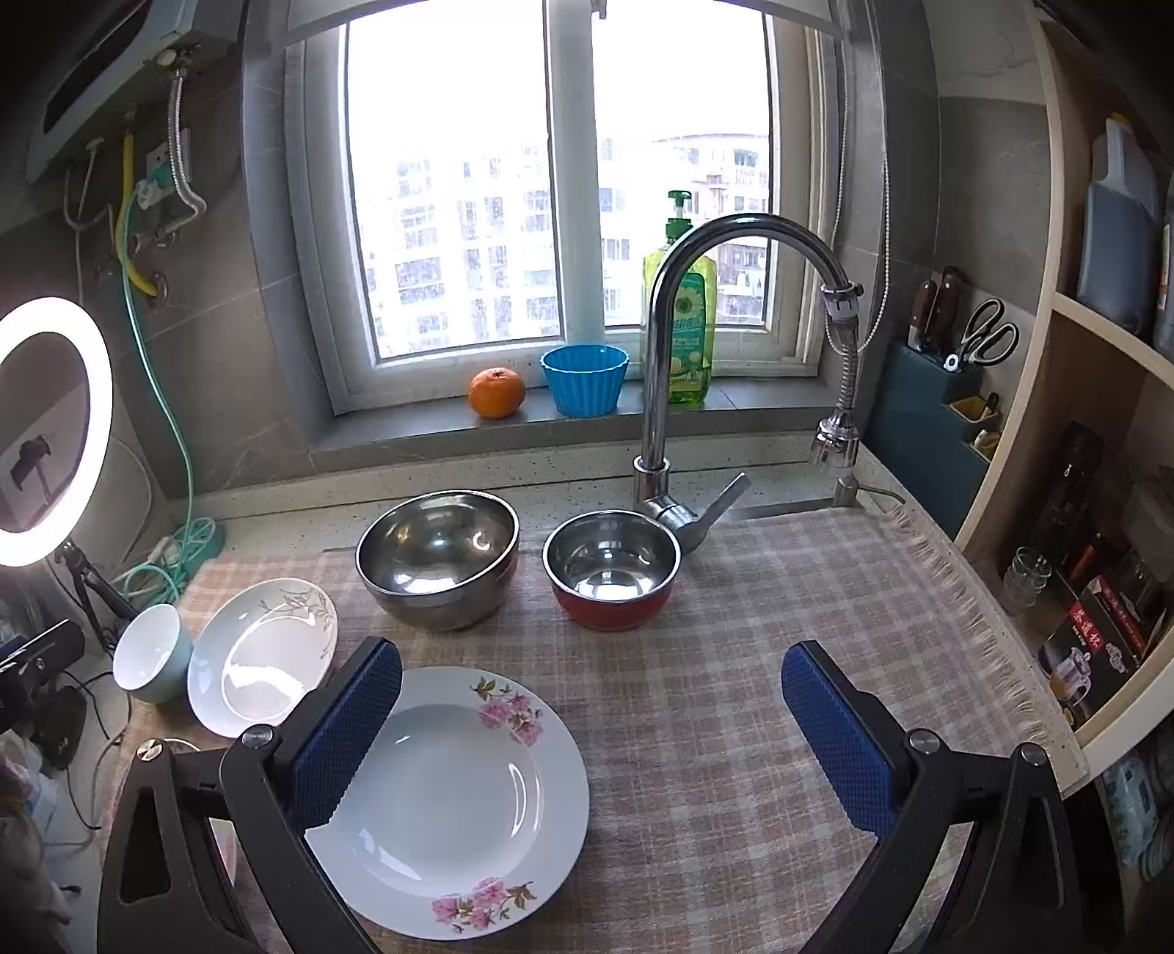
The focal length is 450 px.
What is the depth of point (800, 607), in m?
0.38
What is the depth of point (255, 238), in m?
0.36
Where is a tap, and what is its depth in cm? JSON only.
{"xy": [837, 439], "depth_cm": 39.0}
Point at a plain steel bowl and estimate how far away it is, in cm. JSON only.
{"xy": [438, 561], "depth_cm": 40.5}
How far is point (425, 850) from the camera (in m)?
0.22
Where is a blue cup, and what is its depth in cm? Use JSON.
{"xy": [585, 376], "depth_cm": 51.7}
